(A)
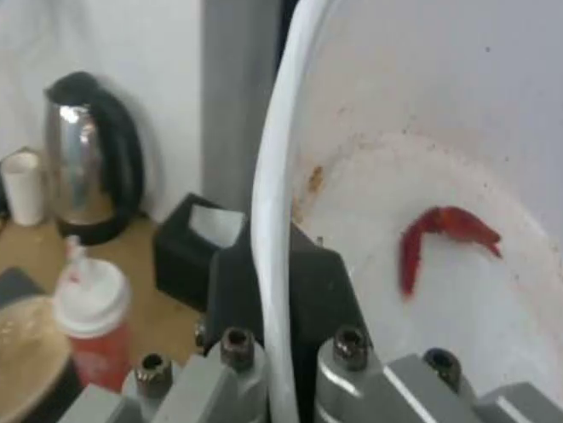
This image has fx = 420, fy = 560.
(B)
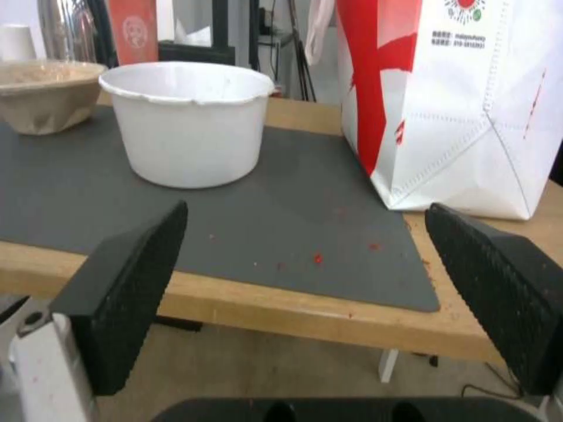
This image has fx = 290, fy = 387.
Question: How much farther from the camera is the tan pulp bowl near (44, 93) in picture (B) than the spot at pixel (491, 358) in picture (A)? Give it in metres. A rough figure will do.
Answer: 0.22 meters

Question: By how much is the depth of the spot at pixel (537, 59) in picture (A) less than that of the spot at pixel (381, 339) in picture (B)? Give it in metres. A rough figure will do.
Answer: 0.03 meters

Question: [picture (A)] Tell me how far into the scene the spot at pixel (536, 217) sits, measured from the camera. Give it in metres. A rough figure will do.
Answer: 0.22 meters

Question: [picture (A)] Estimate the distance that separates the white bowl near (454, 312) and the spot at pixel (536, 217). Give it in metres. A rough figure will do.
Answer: 0.05 meters

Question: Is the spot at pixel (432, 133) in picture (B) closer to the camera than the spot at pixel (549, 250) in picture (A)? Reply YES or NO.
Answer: NO

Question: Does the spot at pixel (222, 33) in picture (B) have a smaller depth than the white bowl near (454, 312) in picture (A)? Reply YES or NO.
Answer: NO

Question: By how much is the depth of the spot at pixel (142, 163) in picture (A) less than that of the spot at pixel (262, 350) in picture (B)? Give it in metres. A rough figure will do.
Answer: 0.45 meters

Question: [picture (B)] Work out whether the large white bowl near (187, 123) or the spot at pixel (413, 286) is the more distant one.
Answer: The large white bowl near (187, 123)

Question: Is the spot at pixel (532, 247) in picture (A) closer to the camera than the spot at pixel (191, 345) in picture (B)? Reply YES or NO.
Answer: YES

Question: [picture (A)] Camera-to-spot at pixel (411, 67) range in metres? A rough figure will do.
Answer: 0.19 meters

